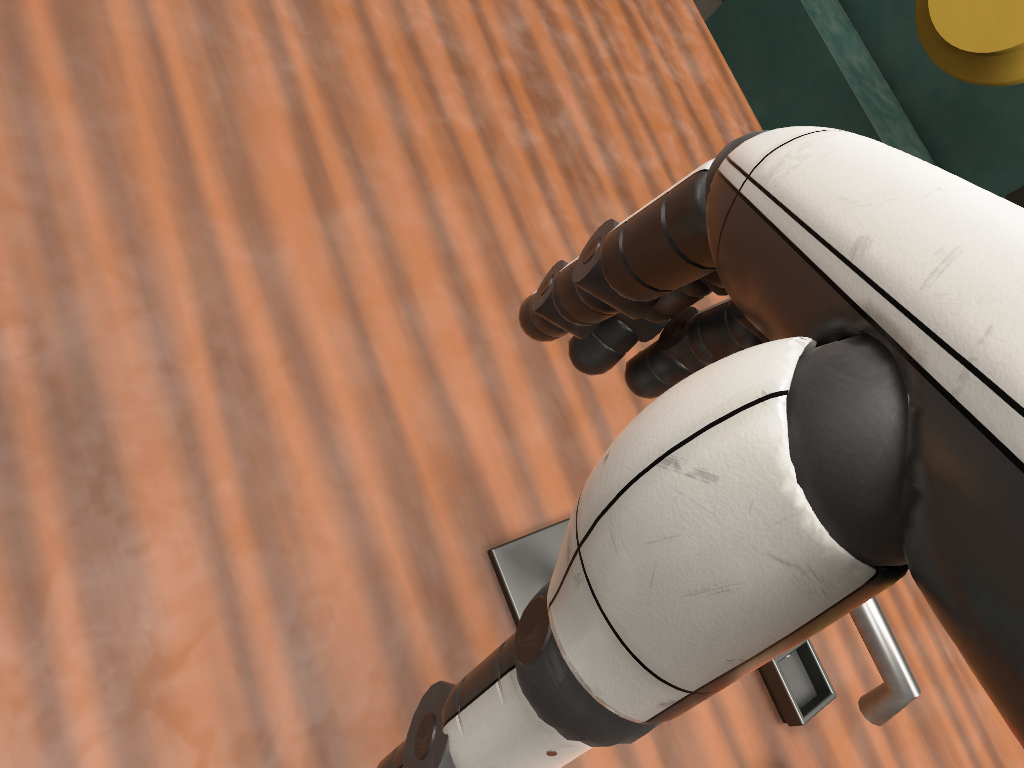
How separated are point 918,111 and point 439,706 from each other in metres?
1.996

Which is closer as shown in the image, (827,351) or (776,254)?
(827,351)

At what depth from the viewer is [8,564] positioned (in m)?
0.396

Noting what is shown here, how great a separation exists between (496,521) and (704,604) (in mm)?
463

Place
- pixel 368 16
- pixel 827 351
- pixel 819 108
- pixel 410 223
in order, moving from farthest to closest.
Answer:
pixel 819 108 → pixel 368 16 → pixel 410 223 → pixel 827 351

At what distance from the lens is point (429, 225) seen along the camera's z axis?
64.8 cm

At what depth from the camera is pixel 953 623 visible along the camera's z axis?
0.084 metres

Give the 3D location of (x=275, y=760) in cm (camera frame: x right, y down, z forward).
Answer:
(-13.3, 21.1, 42.4)

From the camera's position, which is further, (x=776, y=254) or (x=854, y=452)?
(x=776, y=254)

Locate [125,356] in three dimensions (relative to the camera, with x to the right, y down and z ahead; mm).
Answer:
(-240, -17, 470)

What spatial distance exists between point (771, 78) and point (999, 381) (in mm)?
1970

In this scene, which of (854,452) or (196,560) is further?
(196,560)

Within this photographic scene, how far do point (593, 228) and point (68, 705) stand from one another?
583 mm

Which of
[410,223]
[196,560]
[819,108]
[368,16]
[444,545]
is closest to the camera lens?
[196,560]

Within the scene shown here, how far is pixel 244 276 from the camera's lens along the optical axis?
536 millimetres

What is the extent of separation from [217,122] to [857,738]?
74.3 cm

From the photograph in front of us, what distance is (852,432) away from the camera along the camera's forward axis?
0.309 ft

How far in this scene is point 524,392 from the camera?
24.74 inches

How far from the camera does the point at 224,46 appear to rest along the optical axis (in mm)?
609

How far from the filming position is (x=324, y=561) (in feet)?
1.588

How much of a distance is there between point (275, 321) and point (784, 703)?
0.504 meters

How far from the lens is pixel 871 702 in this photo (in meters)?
0.385

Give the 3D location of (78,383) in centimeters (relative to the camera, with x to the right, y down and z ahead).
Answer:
(-25.8, 0.0, 45.0)
